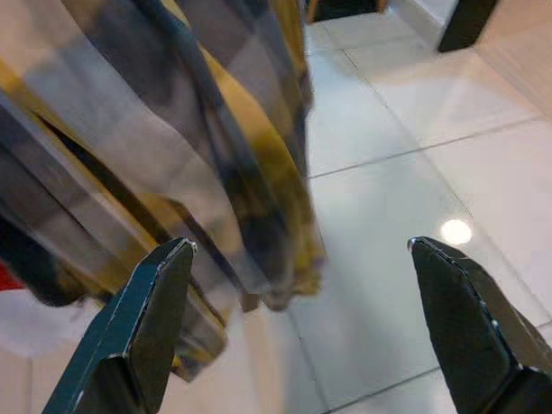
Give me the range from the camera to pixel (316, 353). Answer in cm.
74.3
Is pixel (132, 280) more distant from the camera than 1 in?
yep
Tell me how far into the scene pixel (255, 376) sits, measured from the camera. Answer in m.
0.725
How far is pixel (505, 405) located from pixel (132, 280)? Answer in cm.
7.9
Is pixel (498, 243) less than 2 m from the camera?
yep
